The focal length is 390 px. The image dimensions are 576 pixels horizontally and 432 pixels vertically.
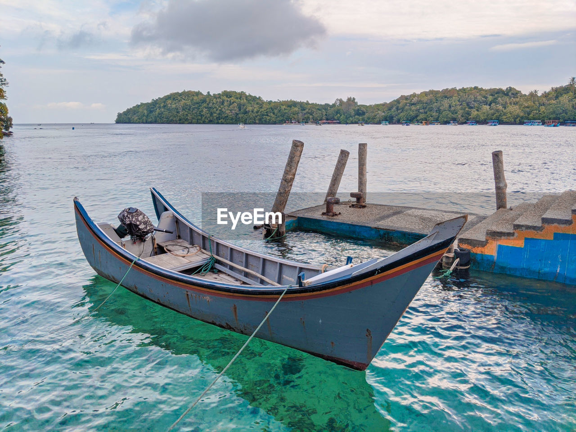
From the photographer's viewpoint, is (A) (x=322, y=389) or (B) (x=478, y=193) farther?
(B) (x=478, y=193)

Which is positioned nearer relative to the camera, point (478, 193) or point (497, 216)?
point (497, 216)

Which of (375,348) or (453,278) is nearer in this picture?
(375,348)

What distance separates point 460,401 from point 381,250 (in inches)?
275

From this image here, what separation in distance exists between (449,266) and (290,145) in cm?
6811

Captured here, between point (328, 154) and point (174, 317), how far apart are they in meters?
49.9

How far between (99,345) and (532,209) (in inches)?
476

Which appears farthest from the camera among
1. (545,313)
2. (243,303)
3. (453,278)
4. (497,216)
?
(497,216)

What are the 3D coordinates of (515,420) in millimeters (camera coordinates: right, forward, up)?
(3291, 5645, -2959)

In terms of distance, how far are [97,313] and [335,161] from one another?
40963 mm

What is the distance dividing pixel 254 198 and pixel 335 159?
27.6m

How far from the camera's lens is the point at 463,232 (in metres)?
11.4

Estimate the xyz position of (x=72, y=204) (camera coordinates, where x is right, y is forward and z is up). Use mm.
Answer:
(-12046, 21828, 642)

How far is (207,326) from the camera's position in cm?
833

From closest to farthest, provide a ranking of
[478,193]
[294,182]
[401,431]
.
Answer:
[401,431], [478,193], [294,182]

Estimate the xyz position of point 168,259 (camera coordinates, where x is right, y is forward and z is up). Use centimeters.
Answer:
(-293, 956, -108)

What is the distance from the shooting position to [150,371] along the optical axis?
23.2 ft

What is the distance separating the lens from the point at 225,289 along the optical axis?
23.0 ft

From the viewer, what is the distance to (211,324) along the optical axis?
789cm

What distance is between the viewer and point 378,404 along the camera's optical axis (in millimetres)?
6109

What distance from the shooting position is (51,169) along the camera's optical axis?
37.3 metres

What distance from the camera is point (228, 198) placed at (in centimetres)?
2433

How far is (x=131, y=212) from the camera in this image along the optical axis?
984cm
